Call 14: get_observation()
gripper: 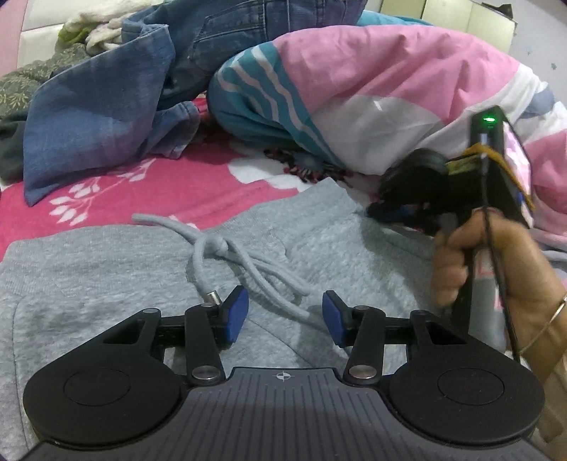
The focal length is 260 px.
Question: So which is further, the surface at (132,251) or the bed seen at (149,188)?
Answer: the bed seen at (149,188)

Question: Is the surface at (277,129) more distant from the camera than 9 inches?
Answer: yes

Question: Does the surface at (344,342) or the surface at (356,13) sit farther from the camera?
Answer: the surface at (356,13)

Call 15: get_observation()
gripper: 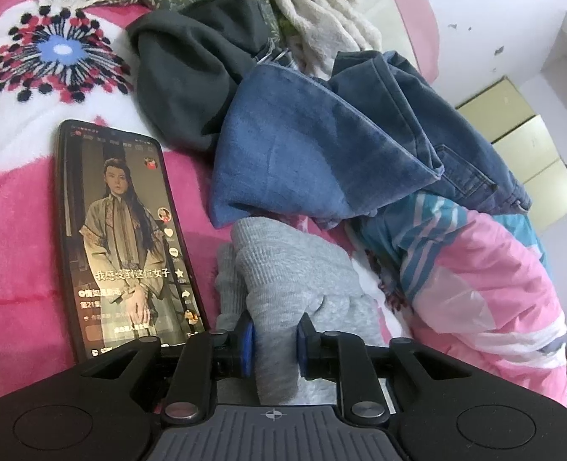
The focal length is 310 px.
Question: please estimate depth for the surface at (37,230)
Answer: around 4.6 inches

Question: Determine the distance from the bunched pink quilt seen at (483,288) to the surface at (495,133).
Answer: around 73.7 inches

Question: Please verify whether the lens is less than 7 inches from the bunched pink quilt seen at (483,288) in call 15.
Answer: no

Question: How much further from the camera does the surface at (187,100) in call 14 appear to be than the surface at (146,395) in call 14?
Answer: around 9.3 inches

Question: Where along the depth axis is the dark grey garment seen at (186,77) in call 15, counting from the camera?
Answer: around 8.2 inches

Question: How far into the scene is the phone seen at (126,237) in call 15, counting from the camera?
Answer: around 5.7 inches

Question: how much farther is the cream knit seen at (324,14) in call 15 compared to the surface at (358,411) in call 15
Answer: around 14.4 inches

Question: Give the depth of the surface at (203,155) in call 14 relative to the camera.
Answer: around 12.5 inches

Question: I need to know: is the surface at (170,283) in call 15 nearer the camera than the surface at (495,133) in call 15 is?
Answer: yes

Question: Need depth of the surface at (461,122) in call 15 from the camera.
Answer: around 12.2 inches

